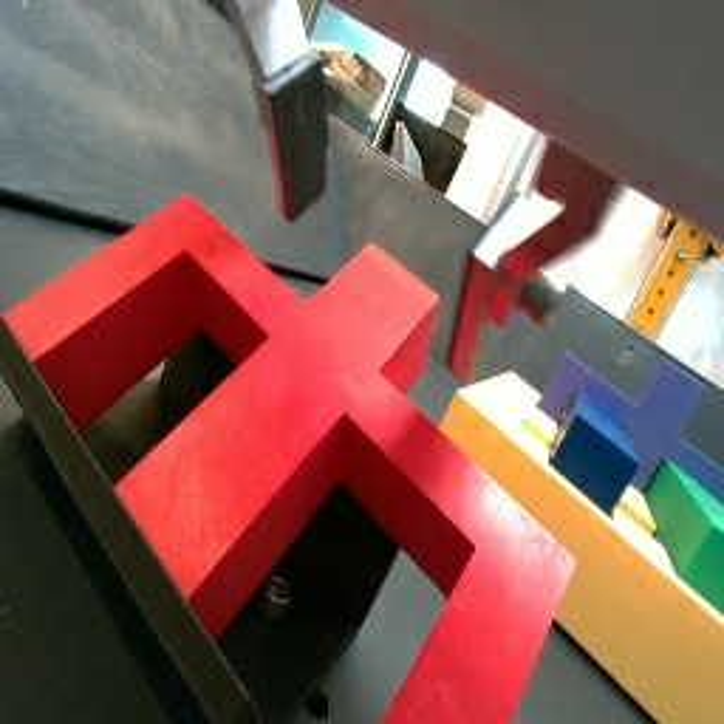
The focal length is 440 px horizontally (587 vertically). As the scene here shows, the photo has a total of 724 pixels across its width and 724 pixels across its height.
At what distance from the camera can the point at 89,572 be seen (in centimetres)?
12.4

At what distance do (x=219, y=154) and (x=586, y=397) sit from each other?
36.6 cm

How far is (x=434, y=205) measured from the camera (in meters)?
0.587

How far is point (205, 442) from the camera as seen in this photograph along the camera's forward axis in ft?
0.380

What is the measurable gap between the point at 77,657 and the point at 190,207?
112 mm

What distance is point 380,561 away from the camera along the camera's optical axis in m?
0.150

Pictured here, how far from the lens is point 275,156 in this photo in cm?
15.5

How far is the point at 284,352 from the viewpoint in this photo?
0.436 ft

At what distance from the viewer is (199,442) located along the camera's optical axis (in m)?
0.116

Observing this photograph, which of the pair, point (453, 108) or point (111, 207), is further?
point (453, 108)

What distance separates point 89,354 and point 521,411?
28.5 cm

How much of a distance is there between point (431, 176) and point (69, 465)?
2.136 metres

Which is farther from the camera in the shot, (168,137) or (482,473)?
(168,137)

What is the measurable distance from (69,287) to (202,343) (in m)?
0.054

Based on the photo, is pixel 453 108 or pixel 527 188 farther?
pixel 453 108

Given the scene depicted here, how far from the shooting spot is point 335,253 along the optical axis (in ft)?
1.934

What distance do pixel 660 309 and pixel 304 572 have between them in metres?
0.538

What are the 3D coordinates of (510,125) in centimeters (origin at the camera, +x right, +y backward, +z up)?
(23.1, -64.8, 26.1)

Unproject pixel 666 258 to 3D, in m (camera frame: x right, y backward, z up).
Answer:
(0.373, -0.522, 0.092)

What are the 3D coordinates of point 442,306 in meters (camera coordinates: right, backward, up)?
(0.116, -0.579, 0.054)

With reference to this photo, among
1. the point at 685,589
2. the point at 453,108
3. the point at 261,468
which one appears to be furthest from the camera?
the point at 453,108

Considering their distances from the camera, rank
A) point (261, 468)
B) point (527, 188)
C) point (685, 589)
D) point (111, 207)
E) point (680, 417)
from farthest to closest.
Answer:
point (527, 188) > point (680, 417) > point (111, 207) > point (685, 589) > point (261, 468)

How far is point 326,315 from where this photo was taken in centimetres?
14.2
